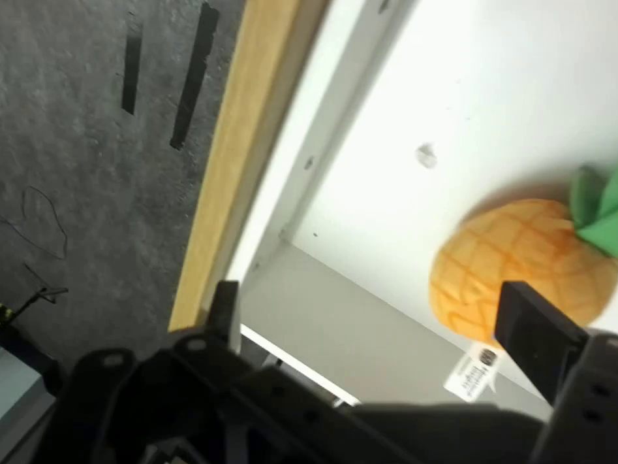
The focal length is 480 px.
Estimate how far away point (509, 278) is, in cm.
25.5
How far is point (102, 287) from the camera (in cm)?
245.2
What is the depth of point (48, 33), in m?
1.415
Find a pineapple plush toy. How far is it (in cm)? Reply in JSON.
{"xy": [542, 242], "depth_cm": 25.1}
